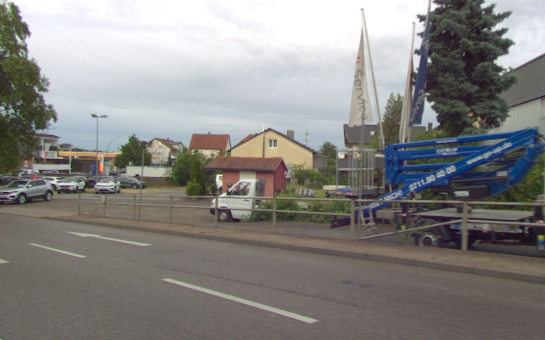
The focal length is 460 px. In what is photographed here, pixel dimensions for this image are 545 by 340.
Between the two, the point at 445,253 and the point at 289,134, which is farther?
the point at 289,134

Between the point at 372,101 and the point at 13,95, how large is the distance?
32.2 meters

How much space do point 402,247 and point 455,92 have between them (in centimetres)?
854

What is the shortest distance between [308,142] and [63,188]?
3744 centimetres

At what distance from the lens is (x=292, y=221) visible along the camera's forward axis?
18.9 metres

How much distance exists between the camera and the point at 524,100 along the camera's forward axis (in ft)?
73.4

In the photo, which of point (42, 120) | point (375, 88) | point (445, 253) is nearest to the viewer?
point (445, 253)

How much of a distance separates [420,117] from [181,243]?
943 centimetres

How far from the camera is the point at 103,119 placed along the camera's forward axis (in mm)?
51607

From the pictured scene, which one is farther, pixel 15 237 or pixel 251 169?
pixel 251 169

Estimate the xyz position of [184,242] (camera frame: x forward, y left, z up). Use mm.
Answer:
(11552, 2157, -1741)

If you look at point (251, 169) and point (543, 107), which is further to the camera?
point (251, 169)

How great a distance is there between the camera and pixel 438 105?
1578 centimetres

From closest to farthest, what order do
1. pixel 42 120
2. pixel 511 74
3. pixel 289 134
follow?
pixel 511 74 < pixel 42 120 < pixel 289 134

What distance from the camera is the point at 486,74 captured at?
52.0ft

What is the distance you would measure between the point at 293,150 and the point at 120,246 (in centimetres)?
5441

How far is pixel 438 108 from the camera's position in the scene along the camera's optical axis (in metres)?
15.8

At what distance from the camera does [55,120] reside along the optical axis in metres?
37.8

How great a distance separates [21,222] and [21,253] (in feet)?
33.1

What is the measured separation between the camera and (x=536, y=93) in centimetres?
2111

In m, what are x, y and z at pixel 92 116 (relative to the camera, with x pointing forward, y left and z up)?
(50.50, 19.02, 5.58)

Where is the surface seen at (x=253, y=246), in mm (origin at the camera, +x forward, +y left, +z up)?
(10365, 391, -1665)

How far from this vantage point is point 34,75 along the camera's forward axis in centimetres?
3665
